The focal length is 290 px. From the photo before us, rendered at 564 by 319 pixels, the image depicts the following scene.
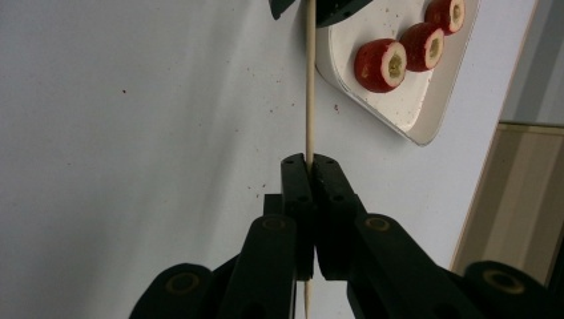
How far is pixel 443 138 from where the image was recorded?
0.936 feet

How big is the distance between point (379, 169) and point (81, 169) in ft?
0.621

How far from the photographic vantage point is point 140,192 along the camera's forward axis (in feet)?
0.367

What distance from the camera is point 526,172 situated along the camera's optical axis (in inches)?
47.16

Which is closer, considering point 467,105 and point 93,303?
point 93,303

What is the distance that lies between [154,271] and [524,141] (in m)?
1.542

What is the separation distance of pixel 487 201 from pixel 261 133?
1.462 meters

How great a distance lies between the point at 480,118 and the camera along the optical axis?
0.346 meters

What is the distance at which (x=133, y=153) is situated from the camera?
0.353 feet

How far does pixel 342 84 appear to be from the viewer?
146mm

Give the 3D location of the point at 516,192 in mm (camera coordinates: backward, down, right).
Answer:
(-1203, 139, 987)

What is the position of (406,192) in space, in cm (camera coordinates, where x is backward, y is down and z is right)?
(-25.7, 2.9, 11.1)

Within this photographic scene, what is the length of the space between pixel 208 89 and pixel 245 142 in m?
0.031

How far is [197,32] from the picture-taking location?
11.4cm

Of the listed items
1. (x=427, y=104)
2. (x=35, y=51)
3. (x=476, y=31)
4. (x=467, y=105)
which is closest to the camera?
(x=35, y=51)

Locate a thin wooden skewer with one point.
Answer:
(309, 80)

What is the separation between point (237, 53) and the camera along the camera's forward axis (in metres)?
0.127

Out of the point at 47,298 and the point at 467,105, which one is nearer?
the point at 47,298
